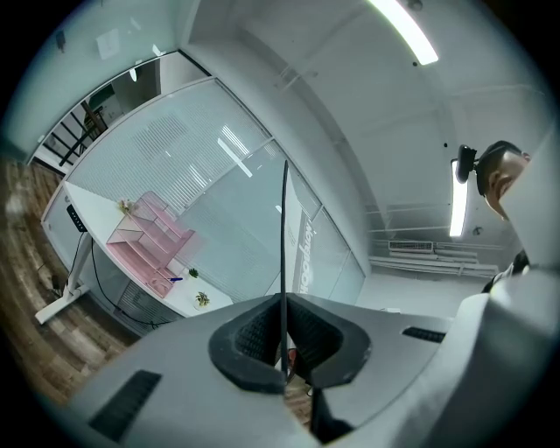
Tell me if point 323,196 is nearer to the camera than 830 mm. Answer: no
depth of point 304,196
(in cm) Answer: 159.3
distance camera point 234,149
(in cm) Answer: 112.1
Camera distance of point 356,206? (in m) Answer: 2.270
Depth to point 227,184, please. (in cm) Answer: 109.3
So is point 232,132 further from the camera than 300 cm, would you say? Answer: no
